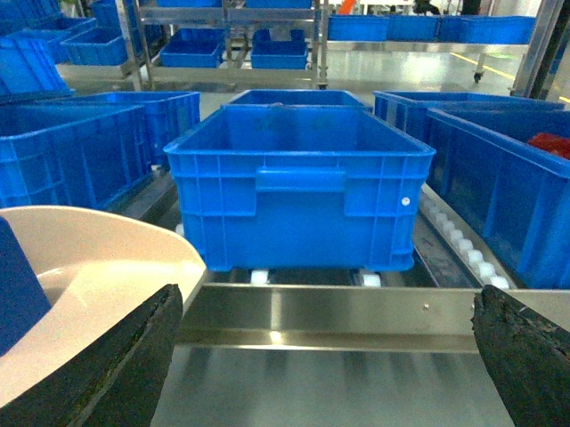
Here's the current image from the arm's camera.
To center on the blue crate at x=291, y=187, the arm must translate left.
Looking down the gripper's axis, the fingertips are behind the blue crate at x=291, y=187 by 11.3 in.
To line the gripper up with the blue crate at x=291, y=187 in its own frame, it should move 0.6 in left and 3.9 in down.
